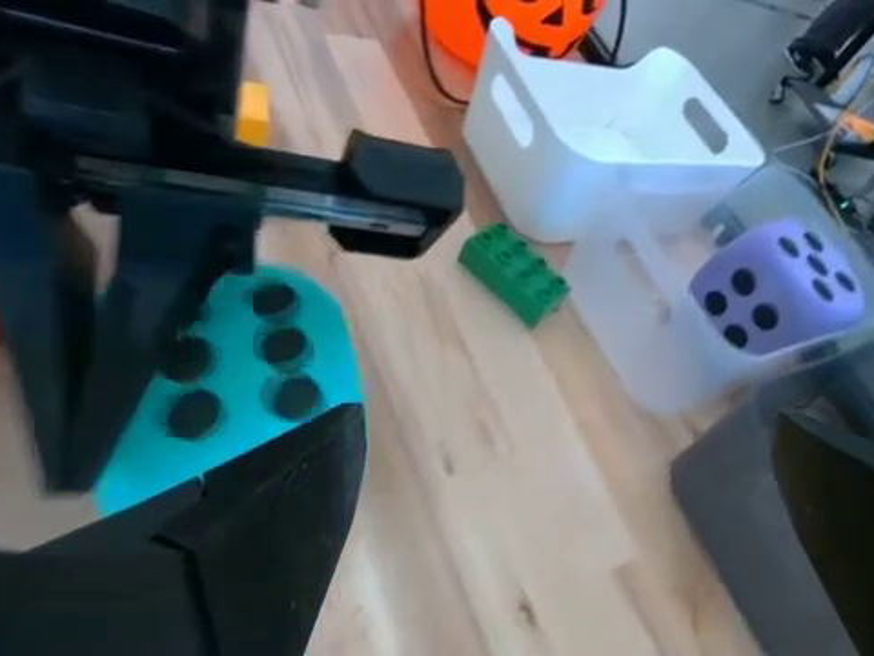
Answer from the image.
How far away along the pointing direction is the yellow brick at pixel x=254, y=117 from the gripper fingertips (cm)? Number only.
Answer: 24.4
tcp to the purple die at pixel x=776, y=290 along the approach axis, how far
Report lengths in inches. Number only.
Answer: 9.7
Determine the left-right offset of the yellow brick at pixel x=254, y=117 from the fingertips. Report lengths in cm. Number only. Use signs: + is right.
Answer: -15.3
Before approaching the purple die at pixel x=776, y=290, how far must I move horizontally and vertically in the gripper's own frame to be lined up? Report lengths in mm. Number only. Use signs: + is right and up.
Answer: (146, -47)
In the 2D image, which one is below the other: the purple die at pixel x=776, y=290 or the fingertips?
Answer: the fingertips
